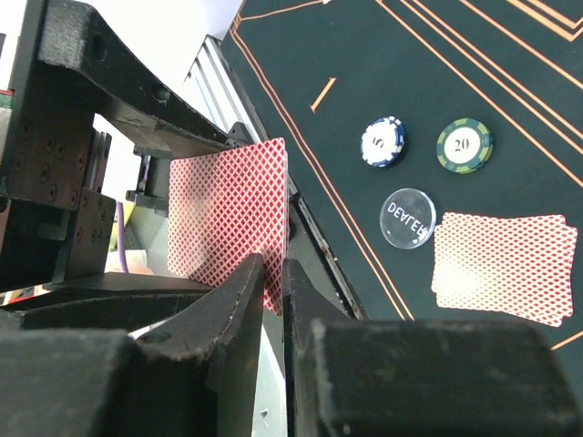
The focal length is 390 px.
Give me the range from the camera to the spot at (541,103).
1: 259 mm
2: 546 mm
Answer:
1
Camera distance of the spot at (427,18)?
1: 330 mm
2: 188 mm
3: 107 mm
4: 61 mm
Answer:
1
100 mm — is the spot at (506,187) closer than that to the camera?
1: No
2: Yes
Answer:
1
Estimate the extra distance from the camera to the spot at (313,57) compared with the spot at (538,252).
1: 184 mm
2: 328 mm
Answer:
1
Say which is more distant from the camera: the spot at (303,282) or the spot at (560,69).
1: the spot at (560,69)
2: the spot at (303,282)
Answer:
1
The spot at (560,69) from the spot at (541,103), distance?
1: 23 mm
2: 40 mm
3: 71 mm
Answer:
1
